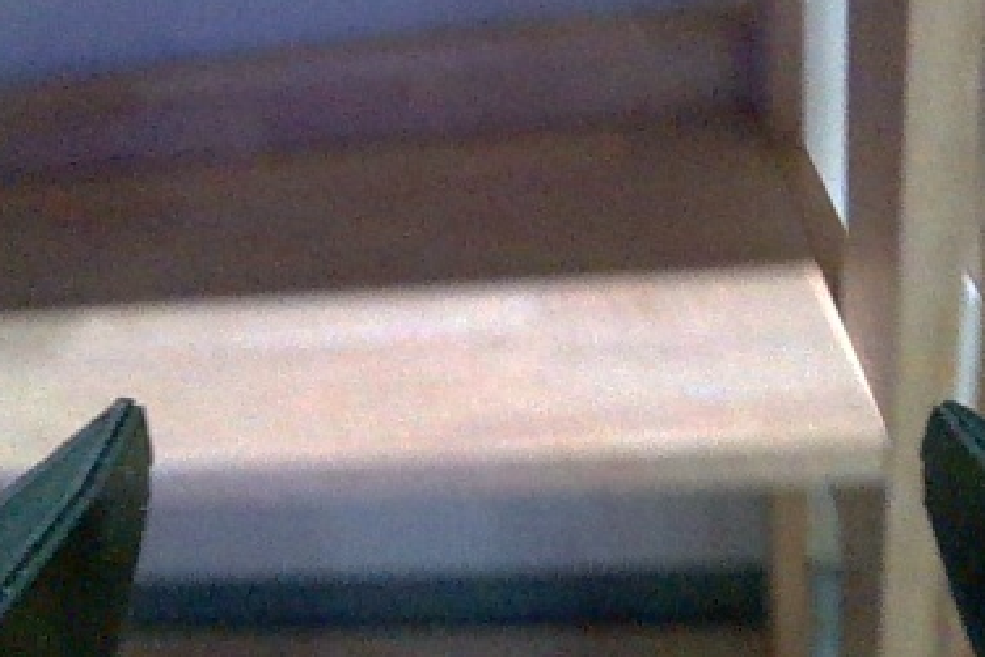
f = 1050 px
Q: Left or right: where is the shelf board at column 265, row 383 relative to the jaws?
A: Left.
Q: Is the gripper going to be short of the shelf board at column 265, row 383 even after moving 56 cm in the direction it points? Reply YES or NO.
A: NO.
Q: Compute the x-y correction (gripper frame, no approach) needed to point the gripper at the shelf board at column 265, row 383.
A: 7.9 cm left; 19.2 cm down.
